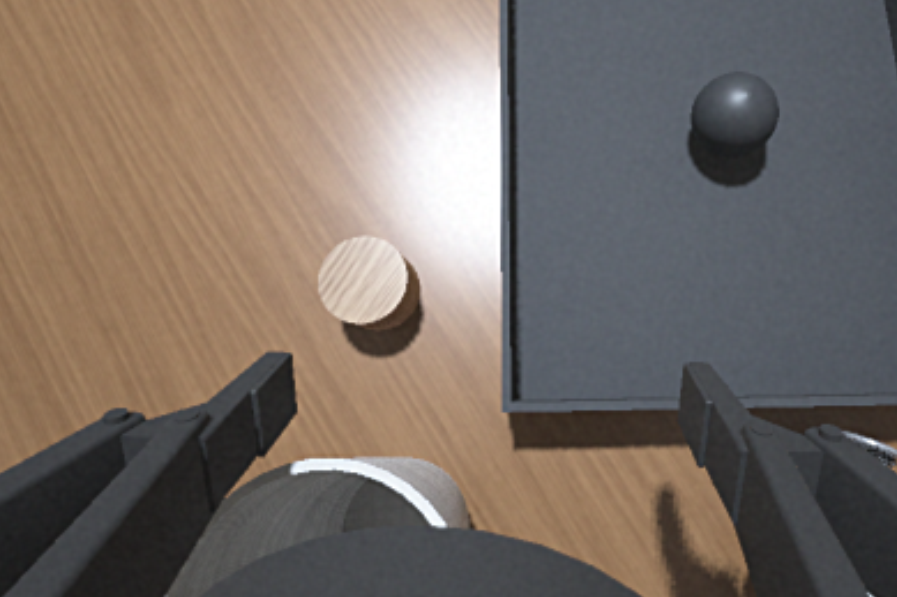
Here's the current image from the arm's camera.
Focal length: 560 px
What's the spacing between the jaw tips and the cylinder, in mm? 104
Determine the left-right offset of the ball located at (x=734, y=114) from the fingertips. (in mm) Count right as positive. 103
Gripper vs the tray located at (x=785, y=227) in the camera picture: move up or move down to point straight at it? up
Measure the sideways offset of the tray from the jaws. (in mm) Positive means right. 138
Please report the up or down distance, in the wrist camera image, between the gripper's pointing line and the ball located at (x=734, y=114). (in mm) Count down as positive. -72
